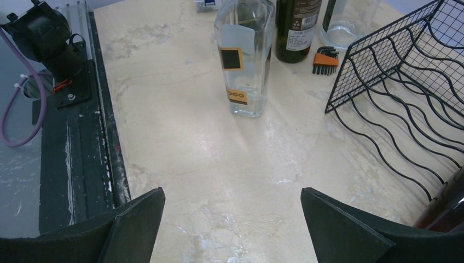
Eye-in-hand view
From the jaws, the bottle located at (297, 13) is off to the right as seen in the photo.
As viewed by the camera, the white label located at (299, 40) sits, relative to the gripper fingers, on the right.
